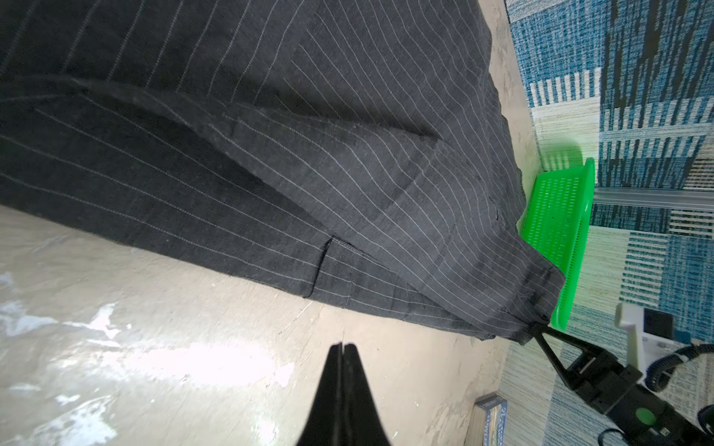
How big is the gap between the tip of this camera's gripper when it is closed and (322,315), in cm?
12.4

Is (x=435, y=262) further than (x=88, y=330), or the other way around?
(x=435, y=262)

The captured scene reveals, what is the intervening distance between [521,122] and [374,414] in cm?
61.3

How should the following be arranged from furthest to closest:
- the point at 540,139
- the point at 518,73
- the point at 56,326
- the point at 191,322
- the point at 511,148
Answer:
the point at 540,139
the point at 518,73
the point at 511,148
the point at 191,322
the point at 56,326

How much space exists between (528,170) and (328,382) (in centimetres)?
69.4

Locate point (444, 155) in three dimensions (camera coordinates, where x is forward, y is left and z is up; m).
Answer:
(0.224, -0.092, 0.051)

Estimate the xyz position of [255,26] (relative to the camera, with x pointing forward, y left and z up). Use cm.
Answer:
(13.4, 4.7, 9.5)

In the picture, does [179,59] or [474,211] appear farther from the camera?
[474,211]

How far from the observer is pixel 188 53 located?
12.0 cm

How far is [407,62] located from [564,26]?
398 mm

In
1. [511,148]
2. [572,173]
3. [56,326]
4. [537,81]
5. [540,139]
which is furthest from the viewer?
[540,139]

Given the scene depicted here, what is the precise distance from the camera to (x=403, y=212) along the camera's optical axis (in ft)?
0.662

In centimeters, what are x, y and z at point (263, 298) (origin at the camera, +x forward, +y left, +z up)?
(17.5, 5.5, -5.4)

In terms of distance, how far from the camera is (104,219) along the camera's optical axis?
11.0 cm

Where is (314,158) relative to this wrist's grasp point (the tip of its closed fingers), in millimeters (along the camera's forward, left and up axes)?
(46, 15, 81)

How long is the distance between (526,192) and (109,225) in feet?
2.432

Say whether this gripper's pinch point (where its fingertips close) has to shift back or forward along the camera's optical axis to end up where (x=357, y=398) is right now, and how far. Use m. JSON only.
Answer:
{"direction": "back", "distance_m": 0.025}

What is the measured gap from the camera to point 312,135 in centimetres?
13.6

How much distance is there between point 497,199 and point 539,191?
33.3 cm

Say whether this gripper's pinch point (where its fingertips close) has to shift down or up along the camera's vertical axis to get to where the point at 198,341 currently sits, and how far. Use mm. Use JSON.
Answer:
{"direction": "down", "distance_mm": 20}

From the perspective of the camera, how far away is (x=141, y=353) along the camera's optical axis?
13.2 cm

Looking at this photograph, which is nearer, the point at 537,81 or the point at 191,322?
the point at 191,322

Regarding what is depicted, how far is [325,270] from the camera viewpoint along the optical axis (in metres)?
0.192

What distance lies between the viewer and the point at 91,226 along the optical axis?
0.108 metres

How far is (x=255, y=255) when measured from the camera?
0.496 ft

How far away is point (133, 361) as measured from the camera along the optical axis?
13.0cm

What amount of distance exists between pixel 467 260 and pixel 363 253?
149mm
